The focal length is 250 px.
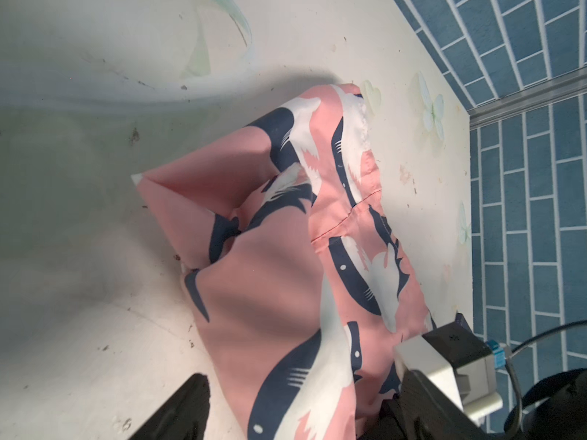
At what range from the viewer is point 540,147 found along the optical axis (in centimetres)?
47.2

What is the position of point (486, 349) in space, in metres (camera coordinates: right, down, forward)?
(0.117, 0.074, 0.138)

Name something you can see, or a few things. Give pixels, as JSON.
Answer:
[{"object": "shorts", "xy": [285, 266]}]

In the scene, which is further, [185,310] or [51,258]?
[185,310]

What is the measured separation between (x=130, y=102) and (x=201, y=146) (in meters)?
0.038

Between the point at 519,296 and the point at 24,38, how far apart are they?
726 millimetres

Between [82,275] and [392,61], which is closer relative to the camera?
[82,275]

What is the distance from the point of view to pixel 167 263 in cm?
14.0

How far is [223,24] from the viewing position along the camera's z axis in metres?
0.170

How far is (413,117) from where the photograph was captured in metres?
0.357

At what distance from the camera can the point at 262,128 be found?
0.451 feet

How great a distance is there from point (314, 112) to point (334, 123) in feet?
0.081

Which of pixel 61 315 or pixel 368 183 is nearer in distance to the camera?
pixel 61 315

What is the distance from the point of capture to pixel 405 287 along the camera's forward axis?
0.246 m

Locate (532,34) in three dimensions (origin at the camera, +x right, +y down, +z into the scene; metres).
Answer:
(0.390, -0.283, 0.386)

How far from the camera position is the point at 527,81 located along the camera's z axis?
0.470m

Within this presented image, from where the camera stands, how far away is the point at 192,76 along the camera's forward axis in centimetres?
15.6

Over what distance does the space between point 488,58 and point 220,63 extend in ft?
1.681
